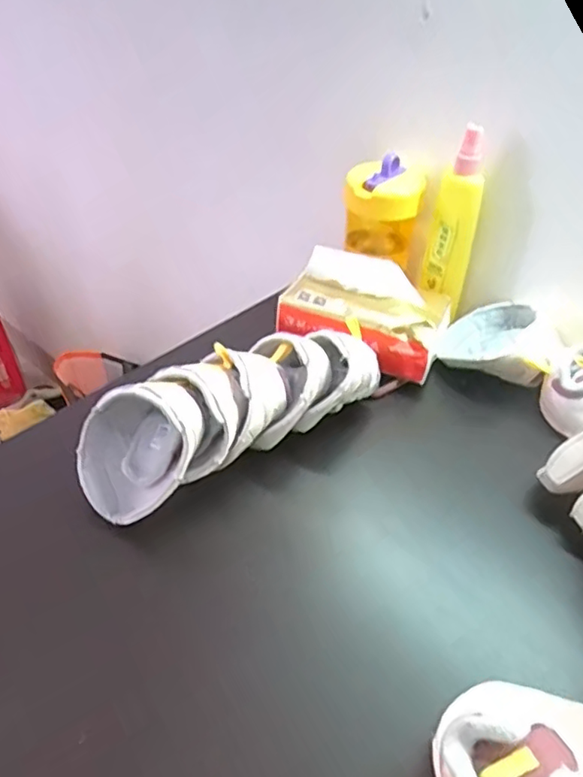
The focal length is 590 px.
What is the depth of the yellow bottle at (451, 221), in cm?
57.8
